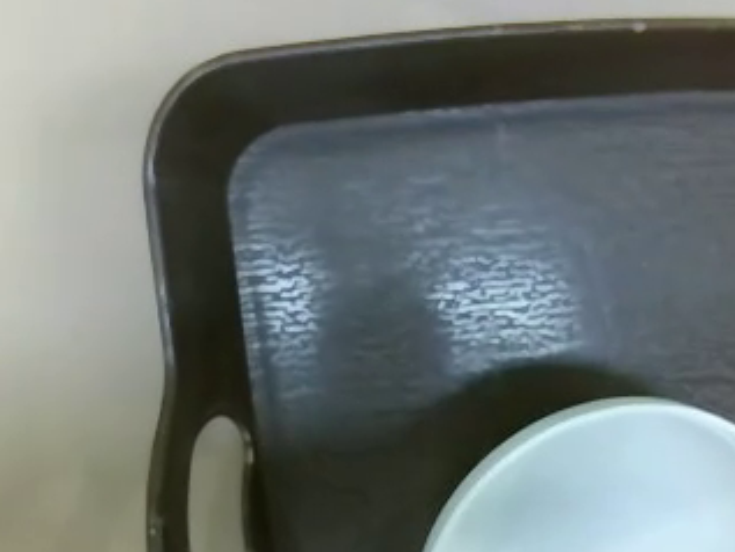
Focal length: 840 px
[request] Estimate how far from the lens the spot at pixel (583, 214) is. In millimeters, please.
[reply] ~251 mm.
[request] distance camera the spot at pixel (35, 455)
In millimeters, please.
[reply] ~249 mm.
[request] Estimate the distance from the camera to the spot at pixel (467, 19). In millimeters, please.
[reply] ~249 mm.
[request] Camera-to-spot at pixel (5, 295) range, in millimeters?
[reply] ~245 mm.
